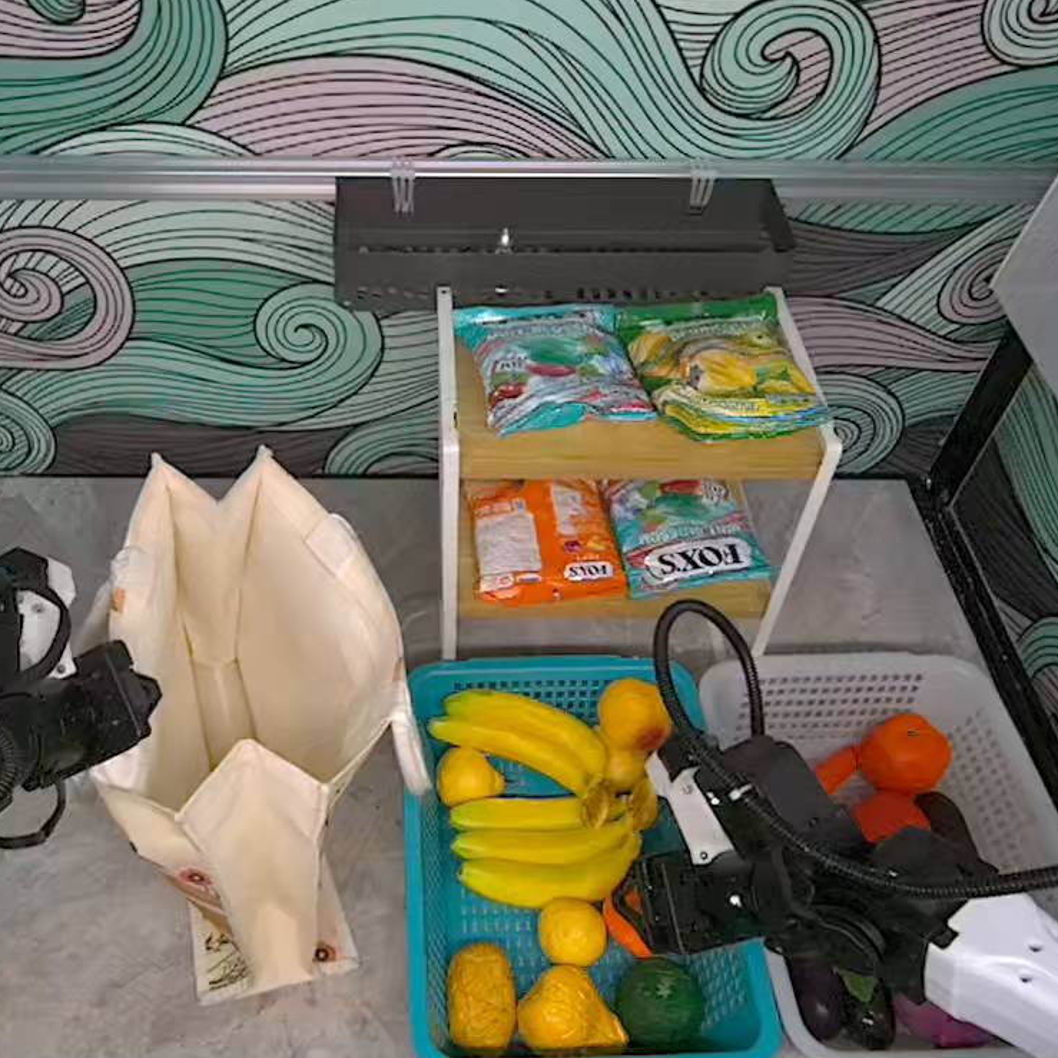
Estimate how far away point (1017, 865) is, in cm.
86.9
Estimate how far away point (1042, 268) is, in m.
1.002
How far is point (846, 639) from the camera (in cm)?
109.6
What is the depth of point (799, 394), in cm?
78.6
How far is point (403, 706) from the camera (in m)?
0.726
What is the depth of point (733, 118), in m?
0.942
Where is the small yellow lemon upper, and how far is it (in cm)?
(464, 776), 93.9 cm
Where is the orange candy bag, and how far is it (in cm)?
(534, 540), 93.3 cm
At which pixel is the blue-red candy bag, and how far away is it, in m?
(536, 368), 0.793 m
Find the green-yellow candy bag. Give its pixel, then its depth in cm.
(717, 372), 79.2 cm
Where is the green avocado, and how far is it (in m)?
(659, 1004), 0.800 m
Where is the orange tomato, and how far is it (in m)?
(904, 755), 0.933 m
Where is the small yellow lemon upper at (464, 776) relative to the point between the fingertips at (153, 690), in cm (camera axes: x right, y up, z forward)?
23.6, -10.0, 18.6
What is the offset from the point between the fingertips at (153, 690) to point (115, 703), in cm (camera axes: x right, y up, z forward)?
0.2, 0.5, -10.8
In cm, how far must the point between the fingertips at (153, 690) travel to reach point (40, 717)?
15.0
